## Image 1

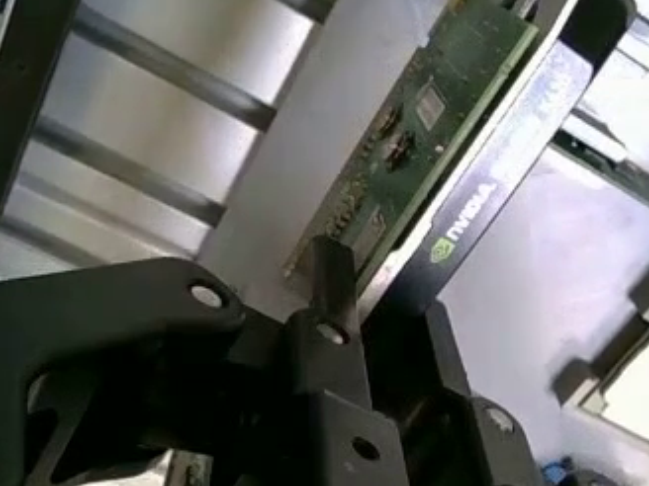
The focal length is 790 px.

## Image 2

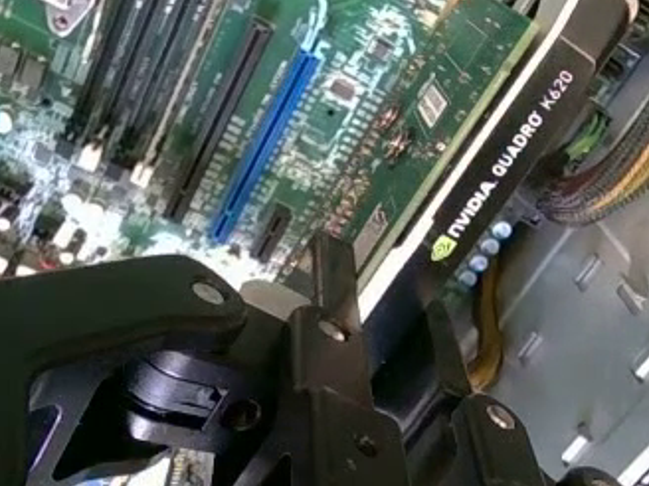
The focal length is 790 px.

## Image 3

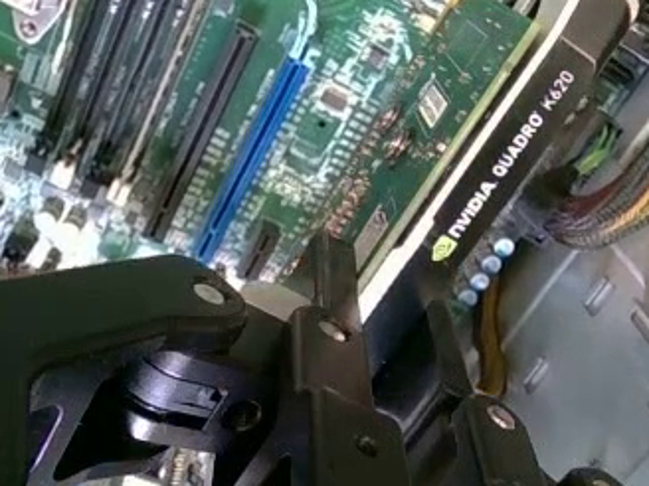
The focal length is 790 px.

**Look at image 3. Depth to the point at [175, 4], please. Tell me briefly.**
Somewhere near 11.1 inches.

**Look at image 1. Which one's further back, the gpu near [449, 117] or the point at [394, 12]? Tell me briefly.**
the point at [394, 12]

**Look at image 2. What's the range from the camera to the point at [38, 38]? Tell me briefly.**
12.2 inches or so.

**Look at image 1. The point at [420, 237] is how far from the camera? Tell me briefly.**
Close to 5.4 inches.

